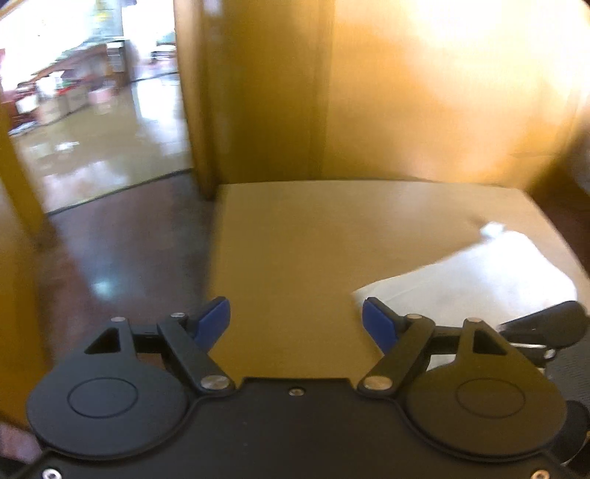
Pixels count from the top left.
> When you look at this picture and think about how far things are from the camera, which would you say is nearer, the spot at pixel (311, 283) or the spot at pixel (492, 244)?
The nearer one is the spot at pixel (311, 283).
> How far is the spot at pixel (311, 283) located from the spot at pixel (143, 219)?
They're about 130.4 cm apart.
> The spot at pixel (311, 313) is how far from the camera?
Its depth is about 24.8 cm.
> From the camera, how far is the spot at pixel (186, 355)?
7.1 cm from the camera.
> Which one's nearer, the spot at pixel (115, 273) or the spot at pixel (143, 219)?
It's the spot at pixel (115, 273).
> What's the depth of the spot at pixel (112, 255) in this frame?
Somewhere near 108.9 cm.
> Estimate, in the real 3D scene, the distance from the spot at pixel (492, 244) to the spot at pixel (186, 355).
Just about 39.7 cm.
